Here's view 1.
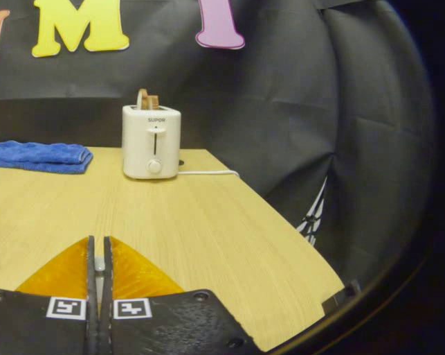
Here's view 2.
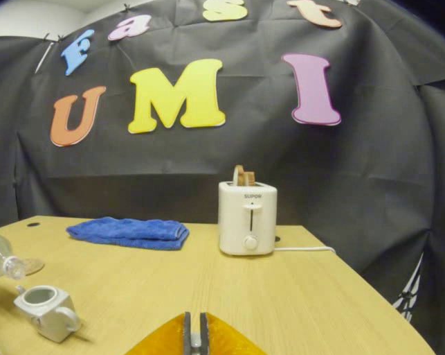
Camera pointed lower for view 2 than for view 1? No
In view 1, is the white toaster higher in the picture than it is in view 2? Yes
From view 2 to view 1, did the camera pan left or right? Right
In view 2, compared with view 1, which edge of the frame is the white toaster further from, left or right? Left
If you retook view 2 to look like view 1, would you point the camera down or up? Down
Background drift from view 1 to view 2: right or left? Right
